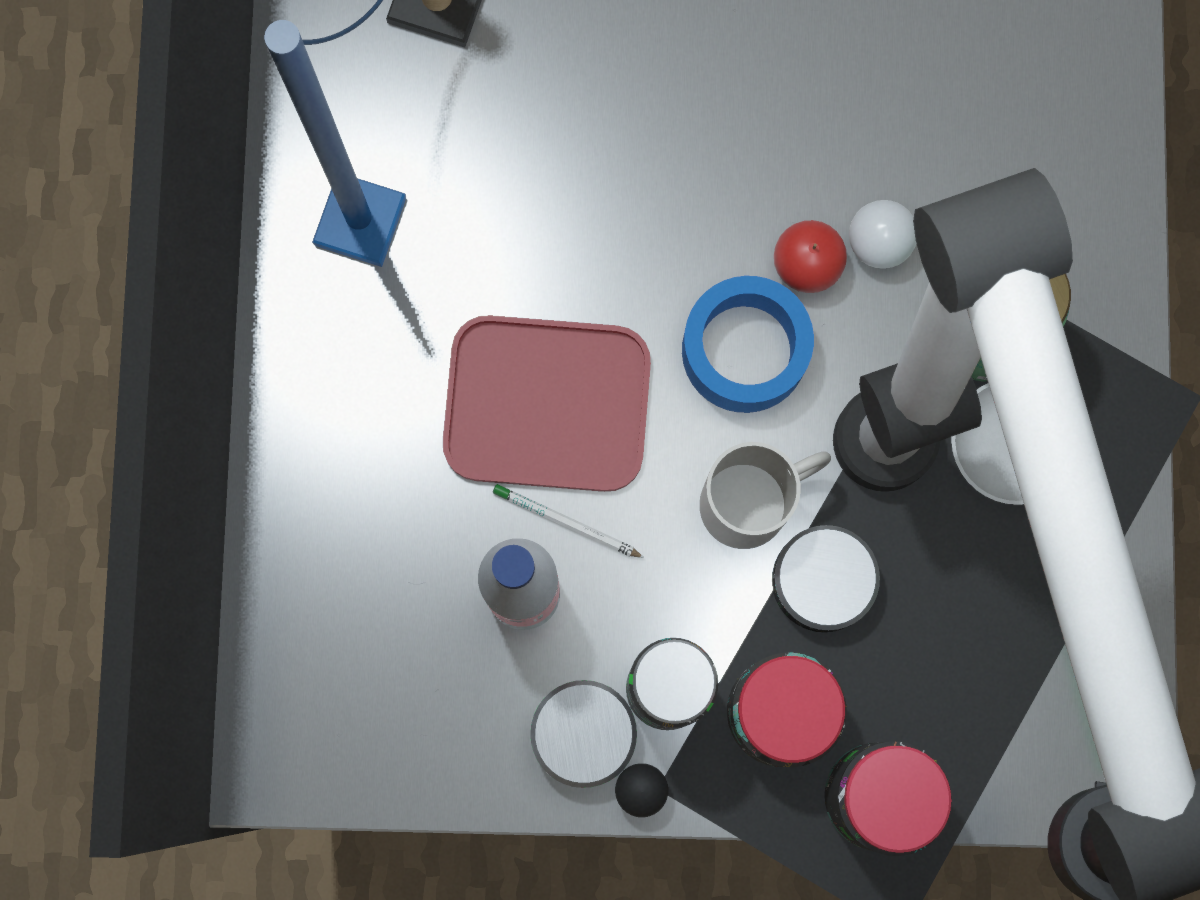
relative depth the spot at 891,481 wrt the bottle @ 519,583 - 0.21 m
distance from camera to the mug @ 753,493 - 1.64 m
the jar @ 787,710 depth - 1.52 m
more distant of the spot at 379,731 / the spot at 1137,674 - the spot at 379,731
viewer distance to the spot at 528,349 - 1.66 m
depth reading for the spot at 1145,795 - 1.14 m
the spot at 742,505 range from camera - 1.64 m
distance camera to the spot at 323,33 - 1.71 m
